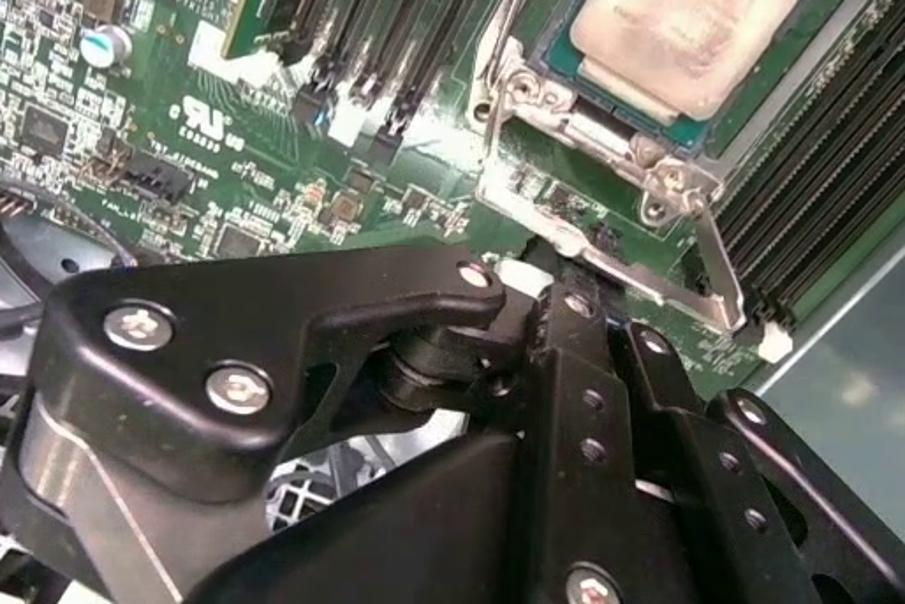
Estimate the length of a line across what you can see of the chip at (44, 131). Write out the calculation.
Physical size ~ 1.2 cm
Edges: (24, 126), (66, 138)
Size in the image = sqrt((66 - 24)**2 + (138 - 126)**2) = 44 px
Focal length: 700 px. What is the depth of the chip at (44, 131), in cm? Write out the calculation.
Depth = focal length * physical size / size in the image = 700 * 1.2 / 44 = 19.1 cm
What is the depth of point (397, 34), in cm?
17.2
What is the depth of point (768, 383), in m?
0.224
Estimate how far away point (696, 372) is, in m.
0.231
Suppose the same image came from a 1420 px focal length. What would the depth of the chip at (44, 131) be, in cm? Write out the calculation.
Depth = focal length * physical size / size in the image = 1420 * 1.2 / 44 = 38.7 cm
